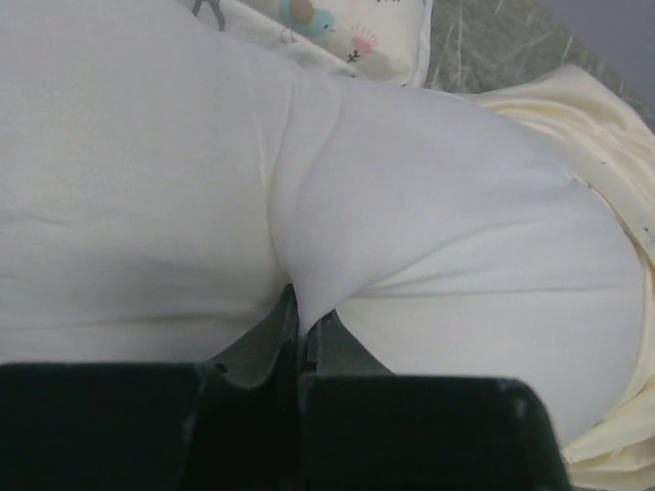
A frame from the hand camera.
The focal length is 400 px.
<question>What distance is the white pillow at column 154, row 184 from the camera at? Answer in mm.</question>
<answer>169 mm</answer>
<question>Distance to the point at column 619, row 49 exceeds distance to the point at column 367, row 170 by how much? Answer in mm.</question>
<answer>424 mm</answer>
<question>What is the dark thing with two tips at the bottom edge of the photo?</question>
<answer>It is the gripper that the camera is mounted on.</answer>
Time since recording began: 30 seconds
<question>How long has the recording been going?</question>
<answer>The recording has been going for 30 seconds.</answer>
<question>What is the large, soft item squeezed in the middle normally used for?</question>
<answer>Resting your head on</answer>
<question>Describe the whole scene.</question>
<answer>A black gripper is pinching a plain white pillow or cushion near its middle, making the fabric bunch up. Pale yellow cloth lies along the right side, and a piece of white fabric with a colourful print shows at the top. A grey, mottled surface is visible in the upper right.</answer>
